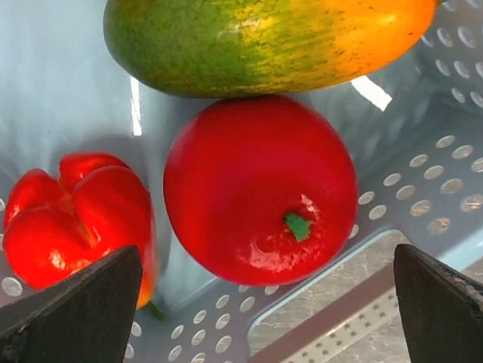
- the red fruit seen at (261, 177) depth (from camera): 5.8 inches.
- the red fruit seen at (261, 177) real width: 2.9 inches.
